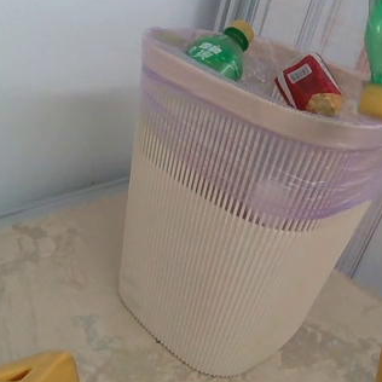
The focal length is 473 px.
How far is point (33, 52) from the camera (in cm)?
64.1
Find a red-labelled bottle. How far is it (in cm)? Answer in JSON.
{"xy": [308, 82], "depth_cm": 51.3}
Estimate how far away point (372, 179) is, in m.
0.428
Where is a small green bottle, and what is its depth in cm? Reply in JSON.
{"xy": [219, 51], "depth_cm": 47.1}
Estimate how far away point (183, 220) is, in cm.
42.6
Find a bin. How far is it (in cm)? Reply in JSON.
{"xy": [225, 260], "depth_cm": 41.4}
